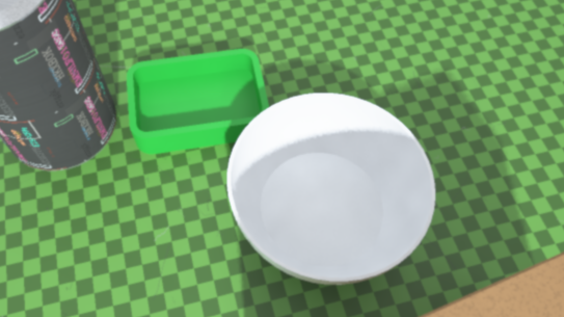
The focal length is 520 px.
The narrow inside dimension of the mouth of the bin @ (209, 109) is 47 millimeters.
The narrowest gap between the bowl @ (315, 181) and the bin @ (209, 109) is 13 millimeters.
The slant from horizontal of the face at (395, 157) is 66°.
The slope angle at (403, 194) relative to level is 60°.
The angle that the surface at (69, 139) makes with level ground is 90°.
